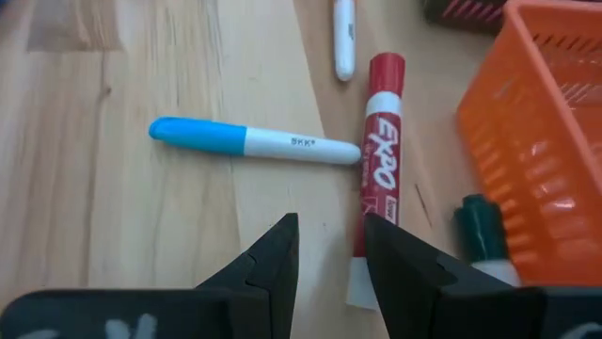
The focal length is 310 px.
(1) If the image were flipped left-to-right, on which side of the red marker at (381, 150) would the blue-capped marker at (208, 136) be, left or right?
Solution: right
(2) If the image were rotated 180 degrees in its own plane, which side of the red marker at (381, 150) would the blue-capped marker at (208, 136) be on, right or left?
Solution: right
(3) Sweeping your eyes across from the left edge, would the orange bin at (530, 109) be seen before or after the midpoint?
Solution: after
